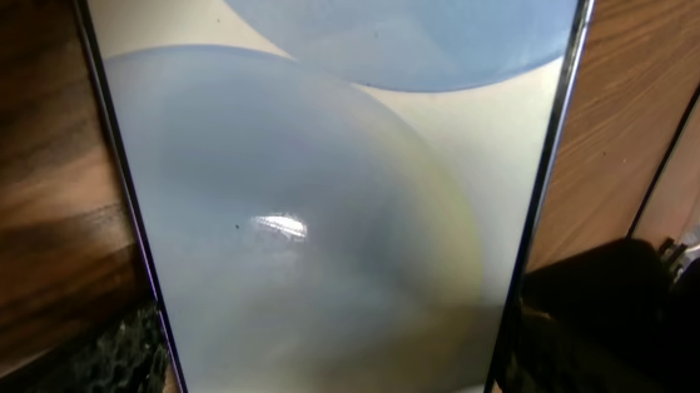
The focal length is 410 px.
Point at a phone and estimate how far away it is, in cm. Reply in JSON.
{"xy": [333, 78], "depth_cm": 6.3}
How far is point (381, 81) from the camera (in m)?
0.063
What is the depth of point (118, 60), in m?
0.063
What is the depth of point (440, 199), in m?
0.072
